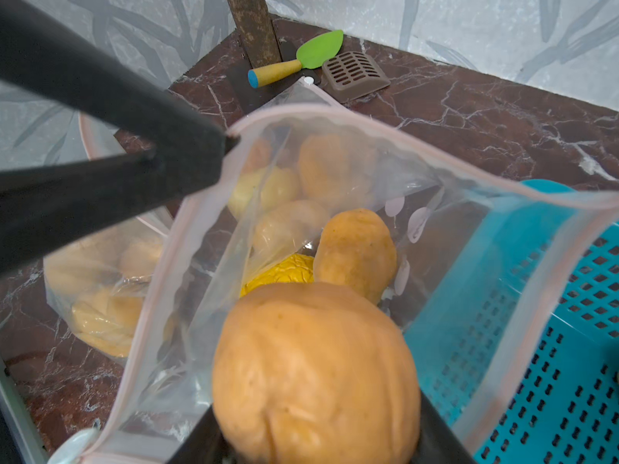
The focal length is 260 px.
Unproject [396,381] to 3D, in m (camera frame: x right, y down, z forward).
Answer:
(0.020, 0.033, 0.060)

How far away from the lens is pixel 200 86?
20.14 inches

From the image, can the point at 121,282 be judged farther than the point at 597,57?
No

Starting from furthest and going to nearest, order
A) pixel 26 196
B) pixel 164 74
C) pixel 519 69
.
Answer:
pixel 164 74, pixel 519 69, pixel 26 196

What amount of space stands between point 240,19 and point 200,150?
1.400ft

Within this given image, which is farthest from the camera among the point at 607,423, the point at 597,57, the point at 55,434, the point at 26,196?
the point at 597,57

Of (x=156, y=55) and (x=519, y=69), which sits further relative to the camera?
(x=156, y=55)

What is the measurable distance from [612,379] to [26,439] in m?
0.583

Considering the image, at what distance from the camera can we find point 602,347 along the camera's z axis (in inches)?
8.99

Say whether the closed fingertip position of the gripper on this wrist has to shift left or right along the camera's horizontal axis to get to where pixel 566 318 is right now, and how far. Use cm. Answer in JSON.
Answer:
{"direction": "right", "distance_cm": 24.3}

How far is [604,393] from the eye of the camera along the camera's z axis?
21.6cm

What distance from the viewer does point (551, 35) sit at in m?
0.346

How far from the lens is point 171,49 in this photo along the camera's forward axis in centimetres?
56.4

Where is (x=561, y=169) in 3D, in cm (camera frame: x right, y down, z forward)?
(31.3, -7.2, 31.2)

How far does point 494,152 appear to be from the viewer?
13.32 inches

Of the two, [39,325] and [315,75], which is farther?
[315,75]

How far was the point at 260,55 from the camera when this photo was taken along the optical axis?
1.414 feet

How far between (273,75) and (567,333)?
49.1 cm

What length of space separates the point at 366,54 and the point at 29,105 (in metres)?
0.571

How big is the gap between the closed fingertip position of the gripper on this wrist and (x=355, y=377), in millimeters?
45

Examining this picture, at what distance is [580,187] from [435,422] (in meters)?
0.382

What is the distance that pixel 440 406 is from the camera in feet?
0.693

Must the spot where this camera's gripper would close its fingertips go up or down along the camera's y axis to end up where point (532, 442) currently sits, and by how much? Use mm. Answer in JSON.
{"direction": "down", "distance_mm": 114}

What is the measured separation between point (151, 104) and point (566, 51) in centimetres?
52.7

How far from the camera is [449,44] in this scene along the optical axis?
17.03 inches

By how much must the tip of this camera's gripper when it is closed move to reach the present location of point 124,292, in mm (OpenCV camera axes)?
(-159, -4, 129)

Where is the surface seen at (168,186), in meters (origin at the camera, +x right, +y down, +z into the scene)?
(-0.036, -0.011, 0.068)
